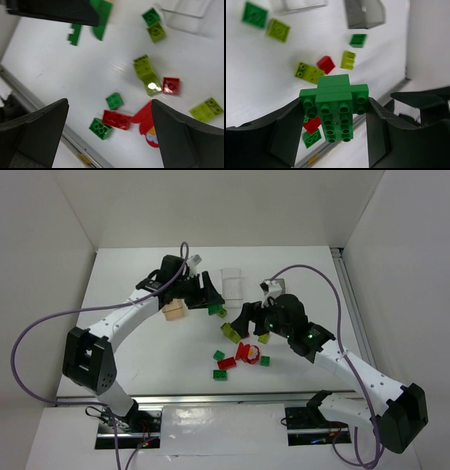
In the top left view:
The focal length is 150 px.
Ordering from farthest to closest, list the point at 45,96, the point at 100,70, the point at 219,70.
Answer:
the point at 45,96 > the point at 100,70 > the point at 219,70

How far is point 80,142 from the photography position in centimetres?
38.6

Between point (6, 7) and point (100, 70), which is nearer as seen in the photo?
point (6, 7)

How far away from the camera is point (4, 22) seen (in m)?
0.593

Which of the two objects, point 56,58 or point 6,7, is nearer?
point 6,7

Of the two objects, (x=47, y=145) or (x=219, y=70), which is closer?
(x=47, y=145)

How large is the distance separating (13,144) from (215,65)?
327 mm

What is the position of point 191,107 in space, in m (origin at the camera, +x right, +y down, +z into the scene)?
(0.156, 0.047, 0.282)

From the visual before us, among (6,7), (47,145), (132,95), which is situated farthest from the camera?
(132,95)

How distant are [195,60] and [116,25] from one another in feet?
0.712

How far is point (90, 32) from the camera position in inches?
16.98

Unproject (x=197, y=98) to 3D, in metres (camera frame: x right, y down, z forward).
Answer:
(0.168, 0.029, 0.279)

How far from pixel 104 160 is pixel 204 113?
0.797 feet

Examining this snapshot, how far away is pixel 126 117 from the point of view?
31.8cm

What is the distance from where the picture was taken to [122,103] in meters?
0.340

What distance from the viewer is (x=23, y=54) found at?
56.6 cm

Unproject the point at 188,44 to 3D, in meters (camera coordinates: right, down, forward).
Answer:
(0.162, -0.084, 0.302)

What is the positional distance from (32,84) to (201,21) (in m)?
0.533

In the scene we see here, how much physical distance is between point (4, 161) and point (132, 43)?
33.9 centimetres

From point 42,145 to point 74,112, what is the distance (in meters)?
0.318

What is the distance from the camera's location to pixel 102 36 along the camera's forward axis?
19.0 cm

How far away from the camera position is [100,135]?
1.115 feet

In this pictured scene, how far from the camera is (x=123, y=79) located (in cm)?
35.8
